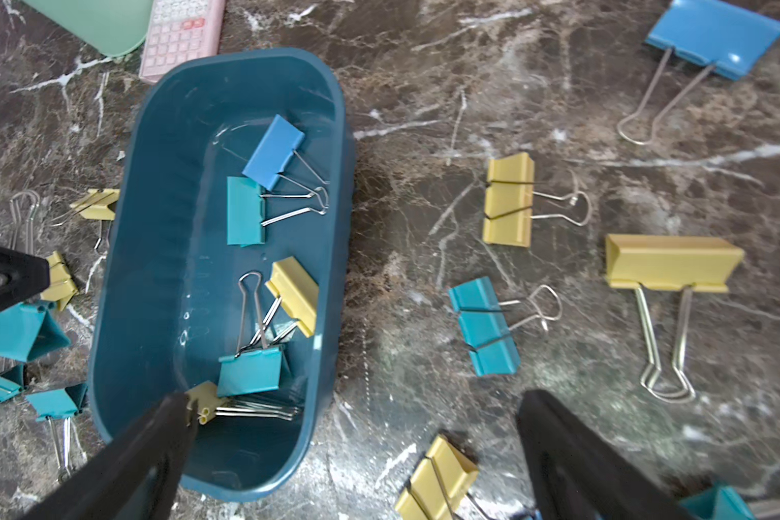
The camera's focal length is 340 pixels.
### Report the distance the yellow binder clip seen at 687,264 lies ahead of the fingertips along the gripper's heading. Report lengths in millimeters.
about 85 millimeters

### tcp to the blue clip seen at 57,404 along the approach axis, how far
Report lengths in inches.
about 5.4 inches

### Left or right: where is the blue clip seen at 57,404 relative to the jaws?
left

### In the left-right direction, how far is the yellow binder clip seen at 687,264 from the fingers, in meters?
right: 0.171 meters

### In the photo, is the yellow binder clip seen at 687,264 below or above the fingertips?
above

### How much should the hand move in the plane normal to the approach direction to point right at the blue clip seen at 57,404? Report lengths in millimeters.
left: 260 millimeters / down: 184 millimeters

